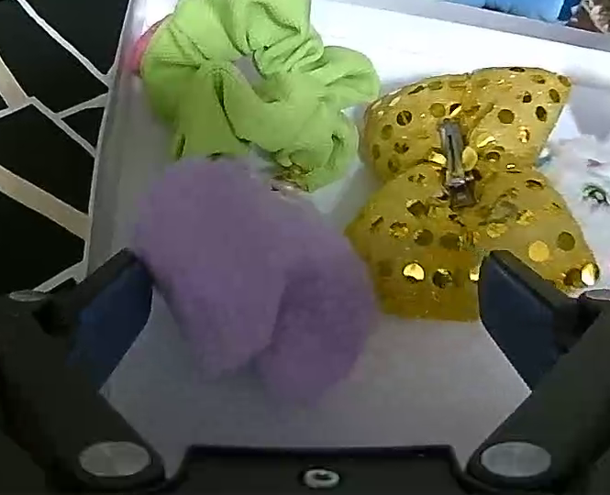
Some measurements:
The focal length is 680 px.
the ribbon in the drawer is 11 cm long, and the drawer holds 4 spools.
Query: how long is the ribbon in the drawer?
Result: 11 cm long
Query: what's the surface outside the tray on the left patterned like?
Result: it's black with pale lines criss-crossing it in angular shapes.
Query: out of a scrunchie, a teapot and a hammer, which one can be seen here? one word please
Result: scrunchie
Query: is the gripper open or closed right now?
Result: the gripper is open, with its two fingers well apart.
Query: Along the viewing direction, how far away is the white box located at (127, 67)? In cm, please.
Result: 24
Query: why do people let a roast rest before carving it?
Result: resting helps the meat hold on to its juices when it's cut.
Query: Depth check: which is nearer the camera, the surface at (22, 395) or the gold sequin bow located at (462, 196)?
Result: surface at (22, 395)
